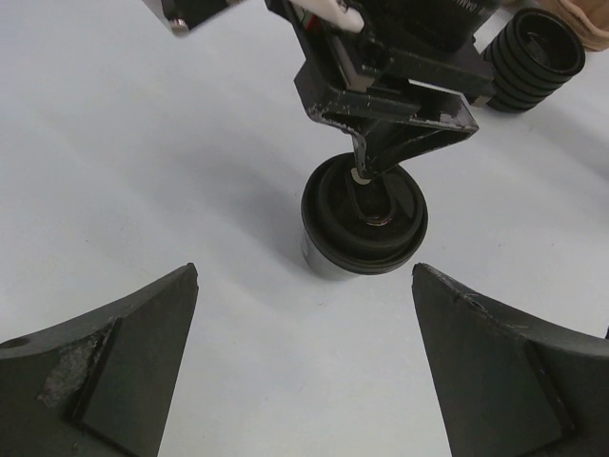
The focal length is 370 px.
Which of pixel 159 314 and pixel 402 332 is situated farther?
pixel 402 332

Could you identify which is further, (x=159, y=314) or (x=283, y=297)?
(x=283, y=297)

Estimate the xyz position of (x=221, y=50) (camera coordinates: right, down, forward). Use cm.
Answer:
(-9.4, -19.6, 40.2)

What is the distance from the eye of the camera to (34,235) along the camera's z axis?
1.016 feet

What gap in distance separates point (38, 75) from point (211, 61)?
16.6cm

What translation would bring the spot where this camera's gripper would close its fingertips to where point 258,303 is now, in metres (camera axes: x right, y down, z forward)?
(-0.041, 0.044, 0.173)

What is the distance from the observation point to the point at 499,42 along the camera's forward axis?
398 mm

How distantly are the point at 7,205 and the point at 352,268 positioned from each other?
0.298 m

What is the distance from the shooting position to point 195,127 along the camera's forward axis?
367 mm

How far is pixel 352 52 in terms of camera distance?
0.132 m

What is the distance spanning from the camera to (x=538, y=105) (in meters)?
0.453

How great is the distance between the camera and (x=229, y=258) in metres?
0.331

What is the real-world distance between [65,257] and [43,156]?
10.0 cm

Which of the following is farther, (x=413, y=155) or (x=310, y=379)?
(x=310, y=379)

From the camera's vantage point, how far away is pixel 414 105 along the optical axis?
0.523ft

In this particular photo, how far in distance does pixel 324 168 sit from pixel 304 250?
0.094 m

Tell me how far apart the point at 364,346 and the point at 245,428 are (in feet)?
0.388

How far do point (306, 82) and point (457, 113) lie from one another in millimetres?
87

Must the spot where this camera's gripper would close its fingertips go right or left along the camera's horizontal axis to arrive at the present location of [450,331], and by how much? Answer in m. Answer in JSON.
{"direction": "right", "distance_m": 0.045}

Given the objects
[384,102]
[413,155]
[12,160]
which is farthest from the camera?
[12,160]

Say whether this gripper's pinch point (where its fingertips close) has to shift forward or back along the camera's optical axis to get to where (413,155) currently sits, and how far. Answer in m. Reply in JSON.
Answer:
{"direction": "forward", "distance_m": 0.068}

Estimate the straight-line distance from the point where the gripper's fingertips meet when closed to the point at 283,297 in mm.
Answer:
183

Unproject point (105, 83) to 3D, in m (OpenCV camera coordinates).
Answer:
(-0.202, -0.147, 0.367)

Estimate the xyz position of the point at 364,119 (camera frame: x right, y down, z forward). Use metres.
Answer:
(0.026, -0.052, 0.172)

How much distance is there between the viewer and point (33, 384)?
0.062 m

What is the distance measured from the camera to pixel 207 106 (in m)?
0.377

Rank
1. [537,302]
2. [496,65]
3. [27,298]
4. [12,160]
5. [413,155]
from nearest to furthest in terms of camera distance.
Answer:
[413,155] → [27,298] → [12,160] → [537,302] → [496,65]
